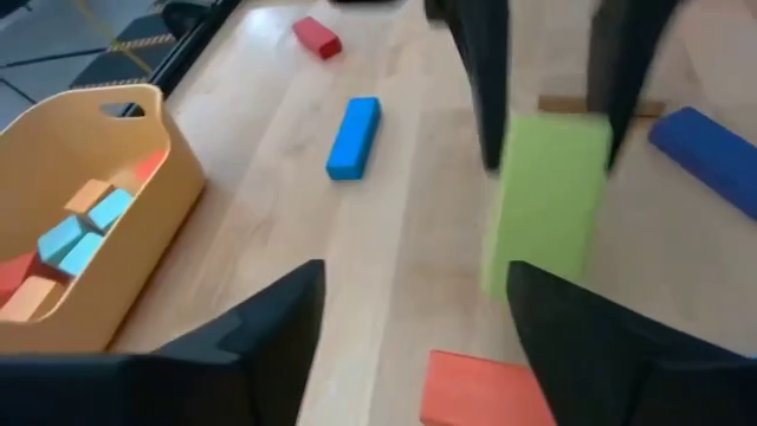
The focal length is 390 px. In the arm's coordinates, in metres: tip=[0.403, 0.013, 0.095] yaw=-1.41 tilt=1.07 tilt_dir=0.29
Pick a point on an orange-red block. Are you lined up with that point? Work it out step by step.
Orange-red block: pixel (481, 392)
Where the gripper would land if it went straight down: (443, 367)
Error right in the image ~ 0.014 m
Error up in the image ~ -0.010 m
Image right, in the arm's axes = (cos(yaw), sin(yaw)) = (cos(-1.41), sin(-1.41)) = (0.160, -0.987)
Image up, in the arm's axes = (-sin(yaw), cos(yaw)) = (0.987, 0.160)
Move = error right * image right + error up * image up = 0.014 * (0.160, -0.987) + (-0.010) * (0.987, 0.160) = (-0.008, -0.015) m
Target = tip + move = (0.403, 0.013) + (-0.008, -0.015) = (0.395, -0.002) m
Length of the move = sqrt((-0.008)**2 + (-0.015)**2) = 0.017 m
Lined up (within 0.02 m)? 0.017 < 0.02, so yes
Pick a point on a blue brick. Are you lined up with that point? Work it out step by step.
Blue brick: pixel (350, 149)
Where the gripper would land if it went straight down: (443, 367)
Error right in the image ~ -0.052 m
Error up in the image ~ 0.162 m
Image right, in the arm's axes = (cos(yaw), sin(yaw)) = (cos(-1.41), sin(-1.41)) = (0.160, -0.987)
Image up, in the arm's axes = (-sin(yaw), cos(yaw)) = (0.987, 0.160)
Move = error right * image right + error up * image up = -0.052 * (0.160, -0.987) + 0.162 * (0.987, 0.160) = (0.152, 0.077) m
Target = tip + move = (0.403, 0.013) + (0.152, 0.077) = (0.555, 0.090) m
Length of the move = sqrt(0.152**2 + 0.077**2) = 0.170 m
Lined up (within 0.02 m)? 0.170 >= 0.02, so no
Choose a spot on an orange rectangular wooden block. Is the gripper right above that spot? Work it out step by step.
Orange rectangular wooden block: pixel (96, 188)
Where the gripper would land if it went straight down: (443, 367)
Error right in the image ~ -0.255 m
Error up in the image ~ 0.155 m
Image right, in the arm's axes = (cos(yaw), sin(yaw)) = (cos(-1.41), sin(-1.41)) = (0.160, -0.987)
Image up, in the arm's axes = (-sin(yaw), cos(yaw)) = (0.987, 0.160)
Move = error right * image right + error up * image up = -0.255 * (0.160, -0.987) + 0.155 * (0.987, 0.160) = (0.112, 0.276) m
Target = tip + move = (0.403, 0.013) + (0.112, 0.276) = (0.515, 0.289) m
Length of the move = sqrt(0.112**2 + 0.276**2) = 0.298 m
Lined up (within 0.02 m)? 0.298 >= 0.02, so no
